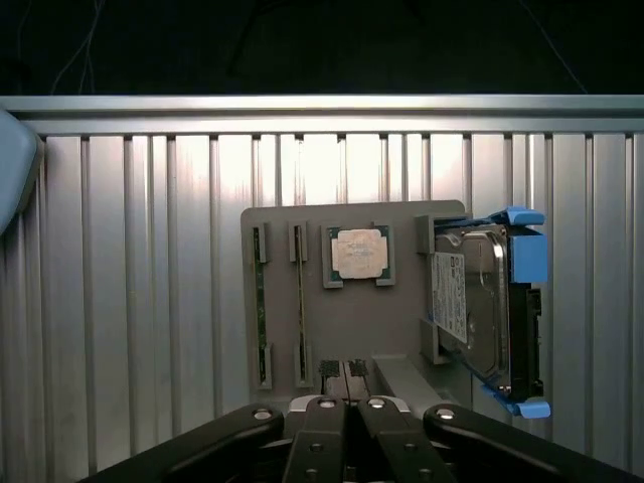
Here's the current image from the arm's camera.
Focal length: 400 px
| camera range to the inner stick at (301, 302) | 36 cm |
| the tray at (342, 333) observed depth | 36 cm |
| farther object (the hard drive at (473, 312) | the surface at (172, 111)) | the surface at (172, 111) |
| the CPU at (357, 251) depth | 35 cm |
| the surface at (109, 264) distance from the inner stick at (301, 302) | 18 cm |
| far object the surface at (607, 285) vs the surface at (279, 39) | the surface at (279, 39) |
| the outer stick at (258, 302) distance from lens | 35 cm |
